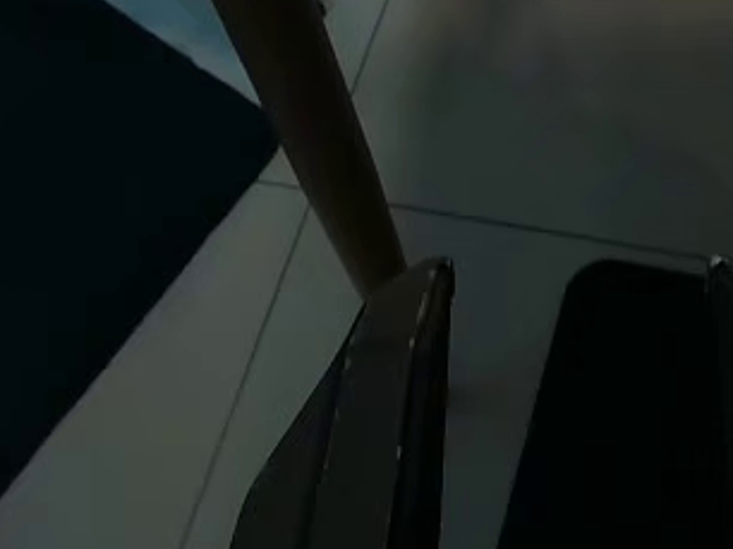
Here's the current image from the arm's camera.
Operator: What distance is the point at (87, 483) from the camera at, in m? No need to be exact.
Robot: about 1.00 m
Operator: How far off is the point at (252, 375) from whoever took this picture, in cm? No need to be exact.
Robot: about 97 cm
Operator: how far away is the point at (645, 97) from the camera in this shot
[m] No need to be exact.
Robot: about 0.89 m
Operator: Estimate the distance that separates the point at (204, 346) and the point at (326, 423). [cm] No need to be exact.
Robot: about 93 cm
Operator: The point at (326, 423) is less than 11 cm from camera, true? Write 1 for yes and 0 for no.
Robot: 1
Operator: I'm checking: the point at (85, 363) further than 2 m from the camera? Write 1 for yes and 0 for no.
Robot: 0
